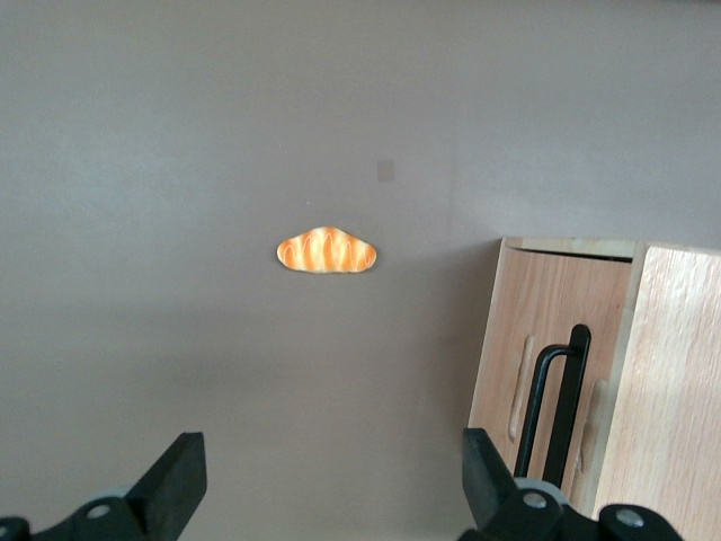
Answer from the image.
Not the length, the width: how wide is the roll at (327, 251)?
Options: 63 mm | 16 mm | 32 mm
63 mm
Next: overall length of the roll at (327, 251).
Options: 579 mm | 357 mm | 220 mm | 136 mm
136 mm
Between the top drawer at (598, 339) and the roll at (327, 251), which is nearer the lens?
Options: the top drawer | the roll
the top drawer
